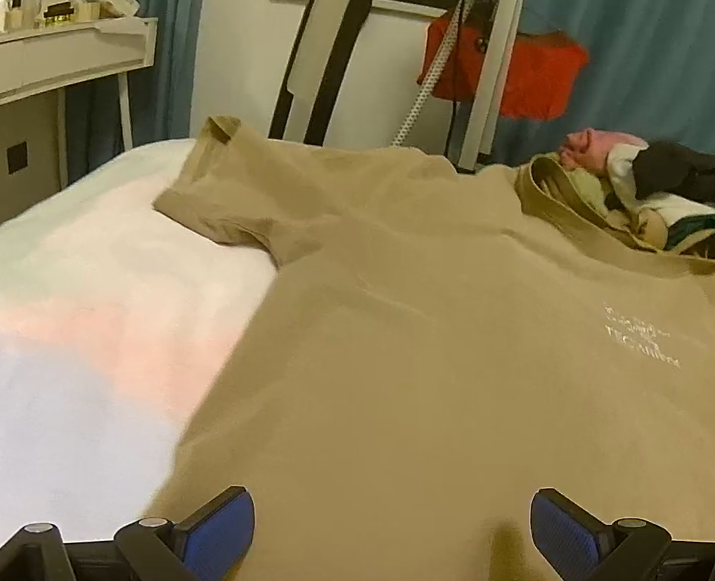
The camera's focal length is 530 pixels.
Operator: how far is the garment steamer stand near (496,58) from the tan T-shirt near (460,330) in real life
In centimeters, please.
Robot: 75.3
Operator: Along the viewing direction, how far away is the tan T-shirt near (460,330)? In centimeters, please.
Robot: 26.1
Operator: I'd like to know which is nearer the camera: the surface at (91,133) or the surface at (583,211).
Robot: surface at (583,211)
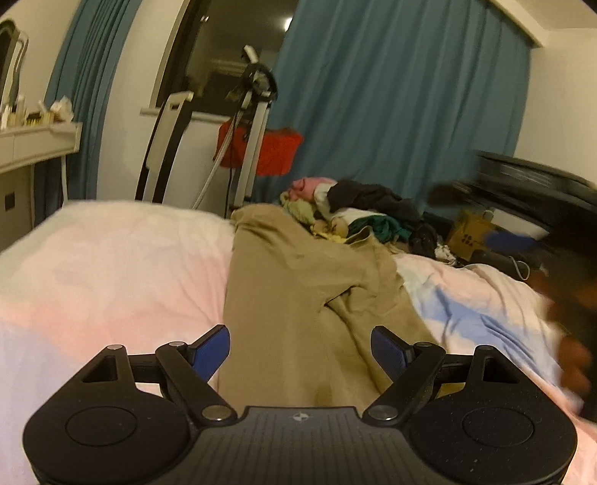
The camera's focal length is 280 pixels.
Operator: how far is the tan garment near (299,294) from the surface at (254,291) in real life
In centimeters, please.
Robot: 5.1
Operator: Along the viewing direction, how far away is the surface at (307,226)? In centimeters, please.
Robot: 123.1
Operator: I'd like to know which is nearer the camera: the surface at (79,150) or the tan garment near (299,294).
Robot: tan garment near (299,294)
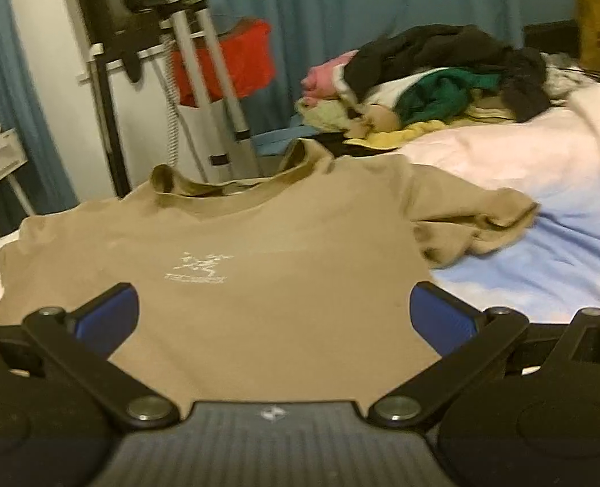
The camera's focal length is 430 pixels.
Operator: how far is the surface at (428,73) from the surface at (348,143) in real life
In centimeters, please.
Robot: 27.8
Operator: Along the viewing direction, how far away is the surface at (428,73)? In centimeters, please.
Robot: 97.4
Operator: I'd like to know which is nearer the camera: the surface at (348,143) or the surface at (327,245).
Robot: surface at (327,245)
